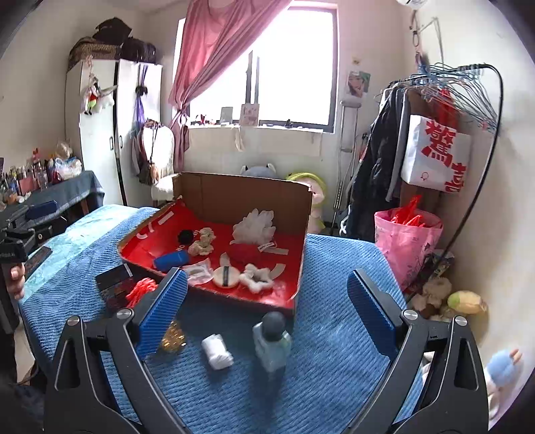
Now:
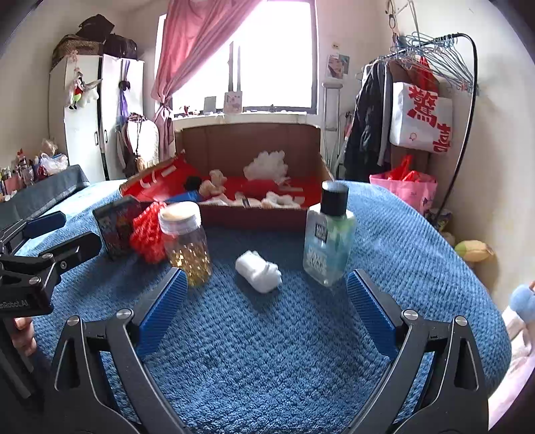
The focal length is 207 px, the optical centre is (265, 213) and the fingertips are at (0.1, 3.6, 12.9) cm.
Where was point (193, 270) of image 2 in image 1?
[170, 343]
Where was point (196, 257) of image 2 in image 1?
[173, 334]
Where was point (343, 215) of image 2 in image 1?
[281, 339]
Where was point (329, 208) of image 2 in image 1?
[269, 335]
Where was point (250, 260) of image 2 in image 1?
[212, 345]
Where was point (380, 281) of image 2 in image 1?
[314, 376]
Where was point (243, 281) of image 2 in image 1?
[205, 357]
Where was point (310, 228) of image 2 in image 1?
[256, 337]
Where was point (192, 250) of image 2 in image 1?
[171, 328]
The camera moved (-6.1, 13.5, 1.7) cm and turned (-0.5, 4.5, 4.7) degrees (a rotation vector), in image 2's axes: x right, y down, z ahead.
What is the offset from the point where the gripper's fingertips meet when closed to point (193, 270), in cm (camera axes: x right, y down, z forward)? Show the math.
In image 1: (170, 343)
Lens distortion: too large to triangulate
Depth ≈ 19.5 cm
Right of the camera ≈ -7.4 cm
Down from the camera ≈ 5.8 cm
From the fingertips = (right, down, depth) - fingertips = (-7.4, 5.8, 19.5) - (0.1, 3.6, 12.9) = (-7.5, 2.2, 6.6) cm
Between the fingers? no
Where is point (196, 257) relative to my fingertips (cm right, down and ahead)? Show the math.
In image 1: (173, 334)
Lens distortion: too large to triangulate
Depth ≈ 19.3 cm
Right of the camera ≈ -6.9 cm
Down from the camera ≈ 4.4 cm
From the fingertips = (right, down, depth) - fingertips = (-6.9, 4.4, 19.3) - (0.1, 3.6, 12.9) = (-7.0, 0.8, 6.4) cm
Between the fingers? no
